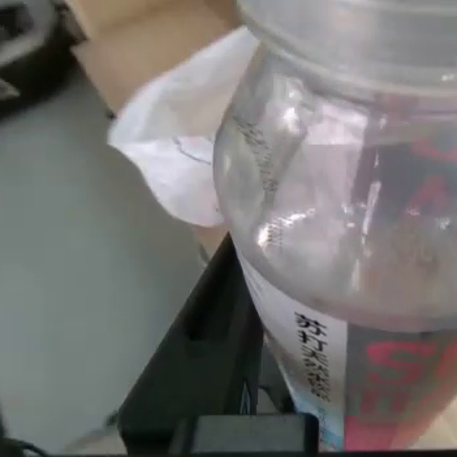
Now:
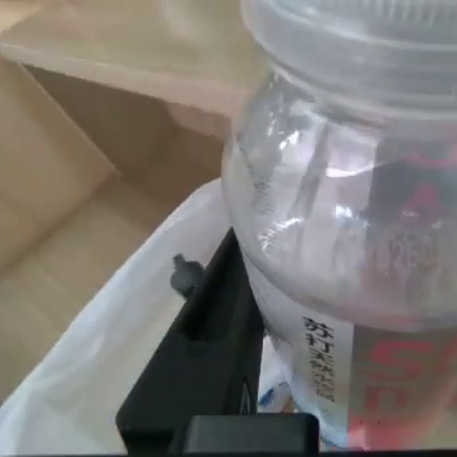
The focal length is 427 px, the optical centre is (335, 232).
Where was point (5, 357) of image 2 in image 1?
[128, 96]
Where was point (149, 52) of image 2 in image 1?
out of view
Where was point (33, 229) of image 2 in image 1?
[154, 16]
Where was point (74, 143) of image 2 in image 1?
out of view
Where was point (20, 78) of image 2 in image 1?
out of view
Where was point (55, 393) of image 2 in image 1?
[186, 110]
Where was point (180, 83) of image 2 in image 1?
out of view
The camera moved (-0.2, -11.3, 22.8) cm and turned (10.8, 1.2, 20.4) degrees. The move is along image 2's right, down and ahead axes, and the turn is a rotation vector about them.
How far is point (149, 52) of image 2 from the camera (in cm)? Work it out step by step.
Same point in image 1: out of view, so can't triangulate
Depth ≈ 39.0 cm
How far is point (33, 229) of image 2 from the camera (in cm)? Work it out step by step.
Same point in image 1: (154, 16)
Lens distortion: small
Without the rotation = (154, 16) rotated by (-10.8, -1.2, -20.4) degrees = (107, 178)
Disparity in x = 107 − 33 = 74 px
Pixels from centre = 107 − 335 = -228 px
Depth = (focal length × move right − pixels from centre × move ahead) ÷ disparity = (427 × (-0.2) − (-228) × 22.8) ÷ 74 = (-85.4 − (-5198.4)) ÷ 74 = 5113 ÷ 74 = 69.1 cm
